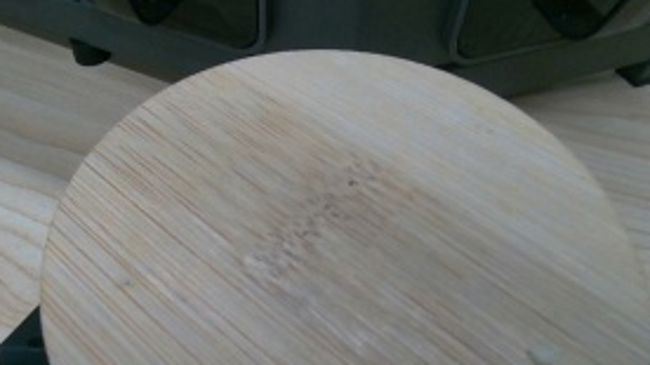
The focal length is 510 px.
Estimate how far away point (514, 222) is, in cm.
7.2
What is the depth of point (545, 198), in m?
0.07
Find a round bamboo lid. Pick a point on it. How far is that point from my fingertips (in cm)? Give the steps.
Where the fingertips would meet: pixel (301, 279), depth ≈ 11.2 cm
Round bamboo lid: pixel (345, 286), depth ≈ 6.8 cm
Ahead = object depth - fingertip depth = 6.8 - 11.2 = -4.4 cm
Right of the fingertips ≈ 0.2 cm
Down from the fingertips ≈ -0.2 cm
Distance = √(ahead² + right² + down²) = √((-4.4)² + 0.2² + (-0.2)²) = 4.4 cm
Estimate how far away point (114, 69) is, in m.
0.22
